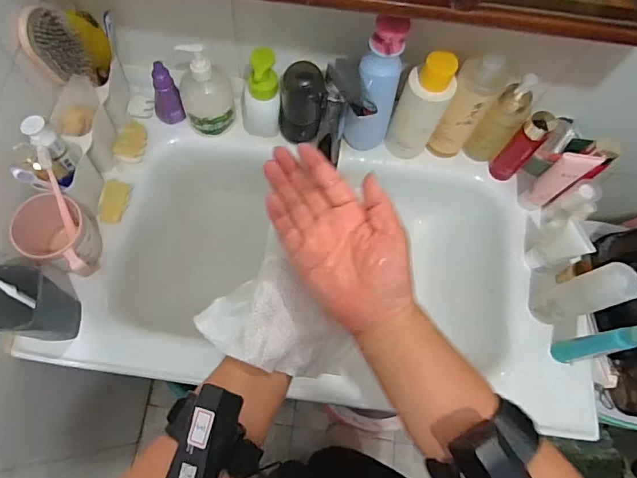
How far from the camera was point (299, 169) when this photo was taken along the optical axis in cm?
38.2

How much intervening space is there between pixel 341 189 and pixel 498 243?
1.489 feet

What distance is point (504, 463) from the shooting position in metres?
0.280

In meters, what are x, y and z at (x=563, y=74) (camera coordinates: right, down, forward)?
(0.368, -0.249, 0.712)

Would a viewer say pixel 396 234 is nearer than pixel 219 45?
Yes

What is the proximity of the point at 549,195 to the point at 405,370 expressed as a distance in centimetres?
46.6

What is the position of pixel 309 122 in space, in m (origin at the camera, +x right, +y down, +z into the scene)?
(-0.015, -0.176, 0.682)

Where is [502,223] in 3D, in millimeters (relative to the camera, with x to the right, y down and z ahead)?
(292, -25, 747)

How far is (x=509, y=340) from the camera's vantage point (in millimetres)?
704

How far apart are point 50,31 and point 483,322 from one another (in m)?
0.759

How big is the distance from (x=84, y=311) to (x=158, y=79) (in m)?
0.365

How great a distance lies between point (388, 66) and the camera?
61.5cm

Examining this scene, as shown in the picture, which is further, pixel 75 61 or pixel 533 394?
pixel 533 394

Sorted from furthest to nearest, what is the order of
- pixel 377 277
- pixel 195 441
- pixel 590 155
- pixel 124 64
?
1. pixel 124 64
2. pixel 590 155
3. pixel 377 277
4. pixel 195 441

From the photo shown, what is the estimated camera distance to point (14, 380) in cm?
63.4

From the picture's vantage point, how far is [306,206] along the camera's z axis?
381 mm

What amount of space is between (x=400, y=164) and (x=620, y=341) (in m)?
0.396

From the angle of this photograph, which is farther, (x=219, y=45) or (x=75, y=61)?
(x=219, y=45)

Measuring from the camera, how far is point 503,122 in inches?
26.91

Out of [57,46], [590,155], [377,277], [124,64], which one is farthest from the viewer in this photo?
[124,64]

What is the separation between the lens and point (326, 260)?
365 mm

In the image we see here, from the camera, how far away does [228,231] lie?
0.836 m

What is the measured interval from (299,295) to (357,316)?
0.208 feet
